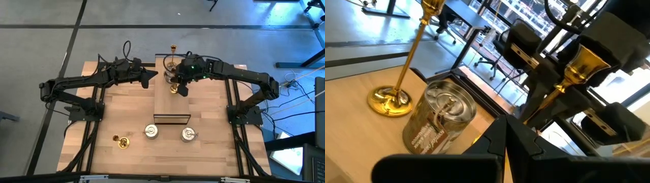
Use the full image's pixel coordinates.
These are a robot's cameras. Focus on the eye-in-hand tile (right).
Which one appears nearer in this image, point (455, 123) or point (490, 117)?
point (455, 123)

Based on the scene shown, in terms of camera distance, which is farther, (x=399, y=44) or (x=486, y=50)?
(x=486, y=50)

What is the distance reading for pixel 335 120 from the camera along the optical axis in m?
0.20

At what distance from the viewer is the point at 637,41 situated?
0.15 meters

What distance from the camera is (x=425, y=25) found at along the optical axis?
20.2cm

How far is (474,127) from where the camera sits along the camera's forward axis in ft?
1.13

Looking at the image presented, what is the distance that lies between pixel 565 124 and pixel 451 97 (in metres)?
0.89

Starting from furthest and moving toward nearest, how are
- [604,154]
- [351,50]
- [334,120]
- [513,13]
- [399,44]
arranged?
[513,13] > [399,44] > [351,50] > [604,154] > [334,120]

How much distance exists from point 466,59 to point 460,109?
2.80 metres

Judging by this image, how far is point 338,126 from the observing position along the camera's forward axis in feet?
0.66

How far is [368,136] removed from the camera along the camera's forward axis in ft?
0.70

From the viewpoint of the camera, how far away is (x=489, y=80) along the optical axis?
9.715ft

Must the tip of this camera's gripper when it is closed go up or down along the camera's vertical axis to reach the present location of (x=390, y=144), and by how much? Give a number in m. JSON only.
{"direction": "down", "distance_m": 0.050}

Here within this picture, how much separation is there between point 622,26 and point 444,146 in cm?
25.2

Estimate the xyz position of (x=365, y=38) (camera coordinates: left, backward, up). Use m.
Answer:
(1.440, -1.902, 0.642)

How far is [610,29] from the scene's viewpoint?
0.513 feet

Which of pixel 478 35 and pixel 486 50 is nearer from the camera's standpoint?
pixel 478 35

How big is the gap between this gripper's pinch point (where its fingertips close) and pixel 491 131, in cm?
3.3

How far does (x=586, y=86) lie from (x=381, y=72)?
1.103ft

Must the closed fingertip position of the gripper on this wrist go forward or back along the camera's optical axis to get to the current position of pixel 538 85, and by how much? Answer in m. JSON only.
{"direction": "forward", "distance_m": 0.100}

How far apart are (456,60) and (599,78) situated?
233.0 centimetres

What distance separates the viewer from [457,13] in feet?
5.92

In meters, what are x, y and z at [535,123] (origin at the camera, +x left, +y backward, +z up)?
(-0.056, -0.198, -0.037)

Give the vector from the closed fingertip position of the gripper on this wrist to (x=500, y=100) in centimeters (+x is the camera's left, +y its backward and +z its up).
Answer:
(-4.2, -67.9, -1.5)

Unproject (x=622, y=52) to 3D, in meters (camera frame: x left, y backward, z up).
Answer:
(-0.125, -0.151, 0.038)

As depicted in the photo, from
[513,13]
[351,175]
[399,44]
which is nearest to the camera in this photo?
[351,175]

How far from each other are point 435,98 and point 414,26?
121.98 inches
